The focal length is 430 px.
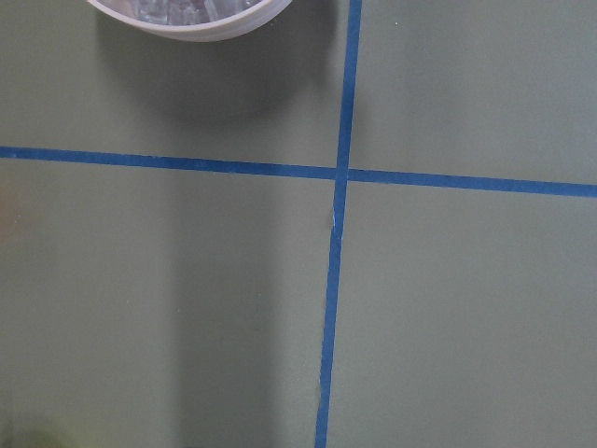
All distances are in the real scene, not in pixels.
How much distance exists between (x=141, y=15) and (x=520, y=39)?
294mm

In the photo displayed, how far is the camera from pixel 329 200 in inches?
14.27

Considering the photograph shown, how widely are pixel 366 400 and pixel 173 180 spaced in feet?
0.825

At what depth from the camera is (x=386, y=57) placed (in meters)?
0.352

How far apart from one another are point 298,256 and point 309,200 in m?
0.048

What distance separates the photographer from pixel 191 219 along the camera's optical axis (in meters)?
0.371

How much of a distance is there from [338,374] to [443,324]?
0.325 feet

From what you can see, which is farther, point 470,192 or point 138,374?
point 138,374

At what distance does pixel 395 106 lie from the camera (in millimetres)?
354

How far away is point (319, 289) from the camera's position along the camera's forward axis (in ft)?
1.205

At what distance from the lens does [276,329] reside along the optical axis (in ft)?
1.220

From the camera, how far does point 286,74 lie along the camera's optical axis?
0.359 m

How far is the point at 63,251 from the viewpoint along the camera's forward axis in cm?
38.1

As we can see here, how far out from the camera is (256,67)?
1.182 ft

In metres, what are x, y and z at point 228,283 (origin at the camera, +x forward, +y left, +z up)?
(0.372, 0.062, -0.052)

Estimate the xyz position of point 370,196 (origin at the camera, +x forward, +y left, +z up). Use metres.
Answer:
(0.360, -0.059, 0.022)

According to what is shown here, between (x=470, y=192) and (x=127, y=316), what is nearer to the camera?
(x=470, y=192)

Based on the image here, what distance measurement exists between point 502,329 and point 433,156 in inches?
6.12

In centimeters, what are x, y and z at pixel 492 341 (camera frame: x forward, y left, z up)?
(36.0, -16.1, -9.9)

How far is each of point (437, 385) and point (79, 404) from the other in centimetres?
31.7

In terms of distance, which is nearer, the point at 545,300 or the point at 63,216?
the point at 545,300
